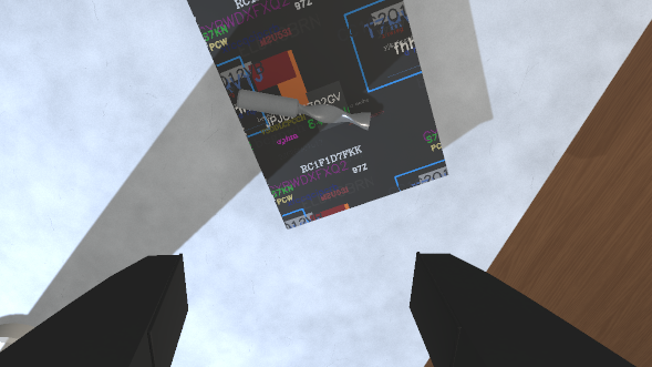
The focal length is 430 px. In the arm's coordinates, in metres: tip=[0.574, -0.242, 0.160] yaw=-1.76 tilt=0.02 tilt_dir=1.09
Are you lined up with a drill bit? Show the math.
Drill bit: at (296, 109)
Spot straight below the gripper: (294, 107)
Gap right in the picture ≈ 0.001 m
Gap up in the picture ≈ -0.001 m
Picture right, in the arm's axes = (cos(yaw), sin(yaw)) = (cos(-1.76), sin(-1.76)) = (-0.188, -0.982)
Picture up, in the arm's axes = (-sin(yaw), cos(yaw)) = (0.982, -0.188)
Move = gap right × picture right + gap up × picture up = 0.001 × (-0.188, -0.982) + (-0.001) × (0.982, -0.188) = (-0.001, -0.001) m
New position = tip + move = (0.574, -0.242) + (-0.001, -0.001) = (0.573, -0.243) m
Length of the move = √((-0.001)² + (-0.001)²) = 0.001 m
Lined up (within 0.02 m)? 0.001 < 0.02, so yes
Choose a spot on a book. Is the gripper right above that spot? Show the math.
Book: at (322, 49)
Spot straight below the gripper: (294, 107)
Gap right in the picture ≈ 0.017 m
Gap up in the picture ≈ 0.035 m
Picture right, in the arm's axes = (cos(yaw), sin(yaw)) = (cos(-1.76), sin(-1.76)) = (-0.188, -0.982)
Picture up, in the arm's axes = (-sin(yaw), cos(yaw)) = (0.982, -0.188)
Move = gap right × picture right + gap up × picture up = 0.017 × (-0.188, -0.982) + 0.035 × (0.982, -0.188) = (0.031, -0.023) m
New position = tip + move = (0.574, -0.242) + (0.031, -0.023) = (0.605, -0.265) m
Length of the move = √(0.031² + (-0.023)²) = 0.039 m
Lined up (within 0.02 m)? 0.039 ≥ 0.02, so no
